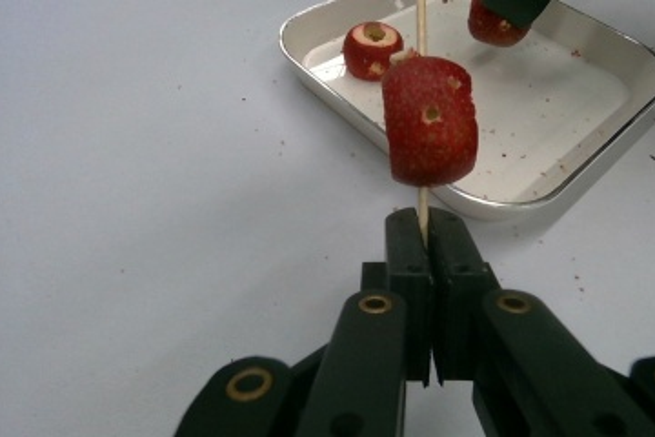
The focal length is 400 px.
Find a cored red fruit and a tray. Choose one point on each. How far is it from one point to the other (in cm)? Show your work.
Cored red fruit: at (428, 82), depth ≈ 7.4 cm
Tray: at (566, 88), depth ≈ 20.2 cm
Difference across the image ≈ 9.7 cm
Depth difference = 20.2 - 7.4 = 12.8 cm
Distance = √(difference across the image² + depth difference²) = √(9.7² + 12.8²) = 16.1 cm
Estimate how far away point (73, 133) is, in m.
0.165
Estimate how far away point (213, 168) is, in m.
0.160
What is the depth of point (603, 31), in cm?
20.9
